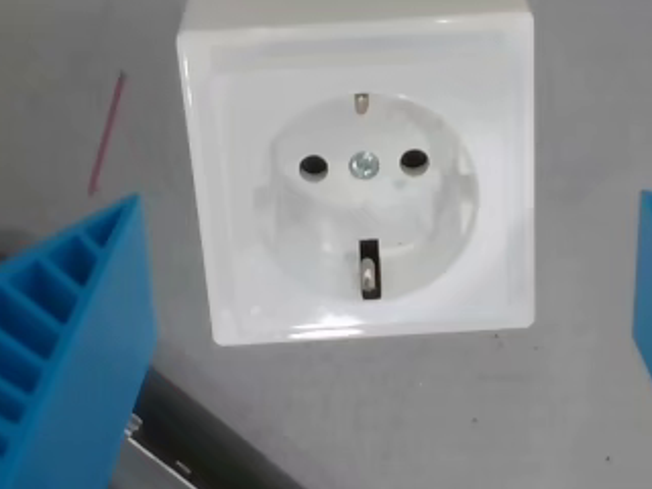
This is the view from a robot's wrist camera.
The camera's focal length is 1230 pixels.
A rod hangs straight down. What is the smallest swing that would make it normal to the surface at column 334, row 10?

about 89°

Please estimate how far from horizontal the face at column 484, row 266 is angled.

about 2°

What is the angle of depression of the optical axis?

about 64°

